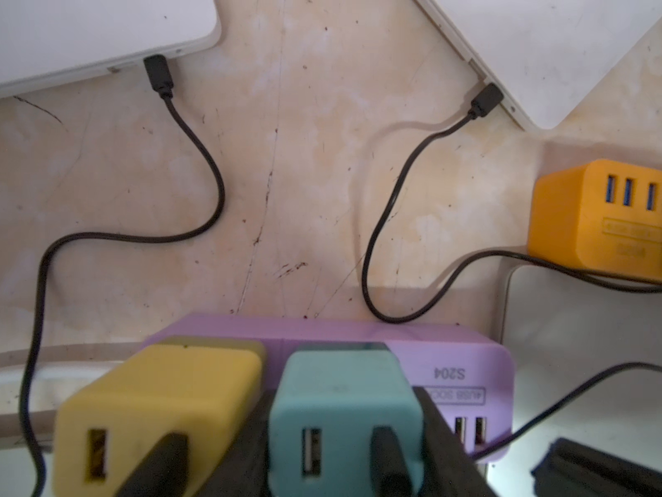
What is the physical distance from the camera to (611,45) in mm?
141

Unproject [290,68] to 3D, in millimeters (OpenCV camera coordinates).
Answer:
(-21, -87, 144)

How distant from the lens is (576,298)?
0.14 meters

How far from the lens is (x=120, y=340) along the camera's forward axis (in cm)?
13.9

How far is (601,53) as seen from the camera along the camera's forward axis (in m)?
0.14

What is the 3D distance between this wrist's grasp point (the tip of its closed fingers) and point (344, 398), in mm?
23

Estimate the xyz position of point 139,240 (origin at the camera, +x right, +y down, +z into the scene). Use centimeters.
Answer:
(-9.2, -0.3, 13.8)

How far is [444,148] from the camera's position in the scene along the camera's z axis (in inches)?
5.92

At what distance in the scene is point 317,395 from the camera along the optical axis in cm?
7.6

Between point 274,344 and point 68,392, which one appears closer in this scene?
point 274,344

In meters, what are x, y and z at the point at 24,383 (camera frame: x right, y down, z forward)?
(-0.135, 0.056, 0.129)

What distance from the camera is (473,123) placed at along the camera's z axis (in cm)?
15.1

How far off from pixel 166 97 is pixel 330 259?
0.11 meters

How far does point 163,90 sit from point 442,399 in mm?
180

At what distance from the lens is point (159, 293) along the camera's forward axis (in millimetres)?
141

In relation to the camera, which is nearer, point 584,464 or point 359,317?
point 584,464

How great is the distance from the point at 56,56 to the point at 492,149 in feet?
0.70

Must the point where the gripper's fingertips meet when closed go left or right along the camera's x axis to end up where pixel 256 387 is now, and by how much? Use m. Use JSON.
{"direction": "left", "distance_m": 0.029}

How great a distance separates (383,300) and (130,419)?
11.0 centimetres

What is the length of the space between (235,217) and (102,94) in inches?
3.28

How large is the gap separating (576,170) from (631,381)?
11.2 cm

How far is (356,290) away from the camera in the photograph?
0.15 meters

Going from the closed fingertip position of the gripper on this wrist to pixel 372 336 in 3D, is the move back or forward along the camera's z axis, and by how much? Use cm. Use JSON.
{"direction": "forward", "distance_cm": 2.9}

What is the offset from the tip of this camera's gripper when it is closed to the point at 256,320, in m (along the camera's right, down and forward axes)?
(-0.040, -0.017, 0.042)

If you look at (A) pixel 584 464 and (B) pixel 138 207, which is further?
(B) pixel 138 207
